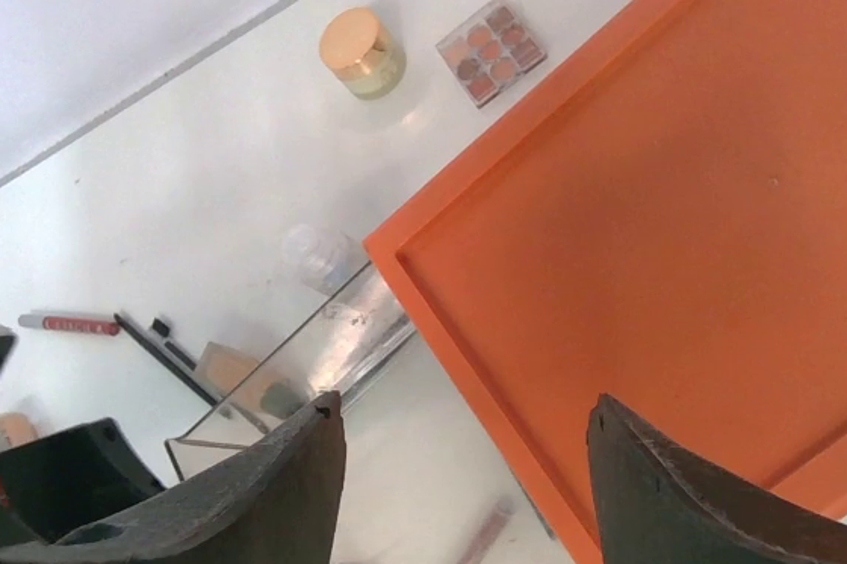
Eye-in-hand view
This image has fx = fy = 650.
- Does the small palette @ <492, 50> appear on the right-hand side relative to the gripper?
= Yes.
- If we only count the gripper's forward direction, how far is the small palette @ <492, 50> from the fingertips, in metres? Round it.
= 0.40
